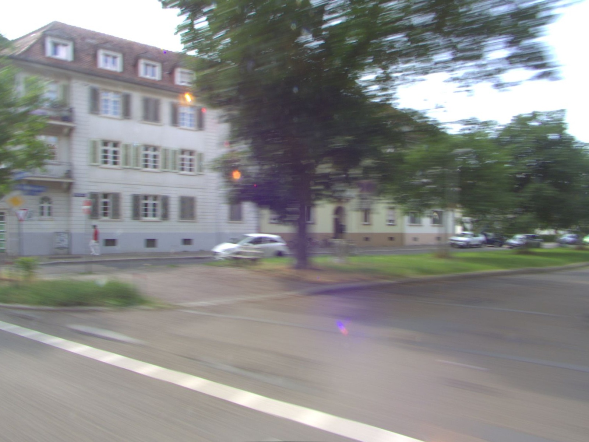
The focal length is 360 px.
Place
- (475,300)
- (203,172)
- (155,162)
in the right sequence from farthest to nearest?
(155,162), (203,172), (475,300)

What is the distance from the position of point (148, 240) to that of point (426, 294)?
2103 cm

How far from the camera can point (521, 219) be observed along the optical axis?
21366 millimetres

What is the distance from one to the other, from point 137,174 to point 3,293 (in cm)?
1772

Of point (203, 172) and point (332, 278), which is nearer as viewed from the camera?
point (332, 278)

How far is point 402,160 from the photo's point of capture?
13.7 meters

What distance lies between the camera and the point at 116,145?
2650cm

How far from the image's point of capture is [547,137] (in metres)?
22.2

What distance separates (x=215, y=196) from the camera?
27355mm

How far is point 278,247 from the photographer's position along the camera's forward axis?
64.6ft

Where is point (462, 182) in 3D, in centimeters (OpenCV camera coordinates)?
(853, -187, 1871)

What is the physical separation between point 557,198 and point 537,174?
6.04ft

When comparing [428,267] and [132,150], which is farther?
[132,150]

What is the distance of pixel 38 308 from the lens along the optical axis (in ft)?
23.8

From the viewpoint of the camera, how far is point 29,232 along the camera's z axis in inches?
834

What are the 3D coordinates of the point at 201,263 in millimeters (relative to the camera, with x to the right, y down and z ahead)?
(-4293, 1907, 16524)

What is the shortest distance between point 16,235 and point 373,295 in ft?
72.2

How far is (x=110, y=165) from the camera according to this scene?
23636 mm

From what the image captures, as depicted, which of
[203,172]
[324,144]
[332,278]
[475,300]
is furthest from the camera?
[203,172]

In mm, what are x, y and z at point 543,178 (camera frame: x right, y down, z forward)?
(15583, -2572, 23181)

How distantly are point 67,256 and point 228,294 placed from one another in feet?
53.6

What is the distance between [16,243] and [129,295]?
60.6ft

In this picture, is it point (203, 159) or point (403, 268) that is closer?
point (403, 268)
